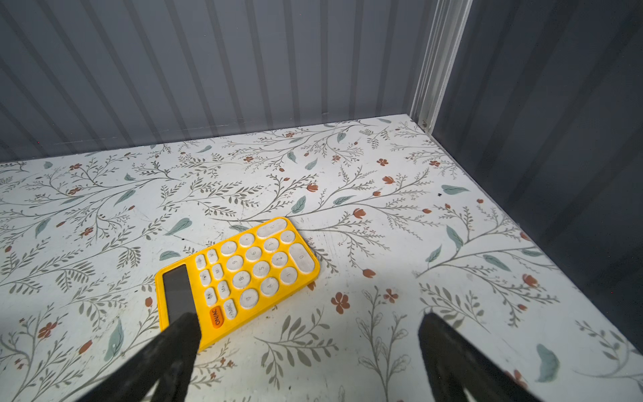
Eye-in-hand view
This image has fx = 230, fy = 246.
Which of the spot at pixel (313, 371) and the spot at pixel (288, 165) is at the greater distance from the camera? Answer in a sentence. The spot at pixel (288, 165) is the more distant one.
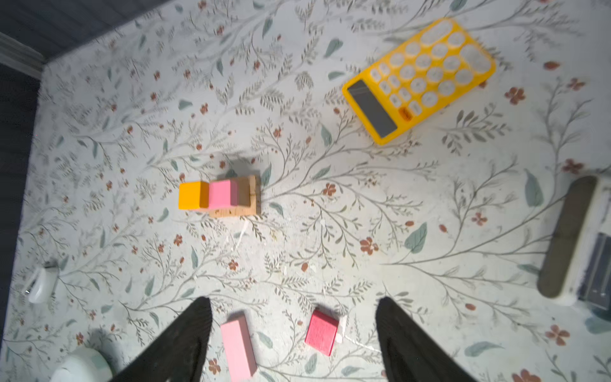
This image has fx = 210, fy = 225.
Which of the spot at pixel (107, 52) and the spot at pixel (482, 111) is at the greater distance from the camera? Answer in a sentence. The spot at pixel (107, 52) is the more distant one.
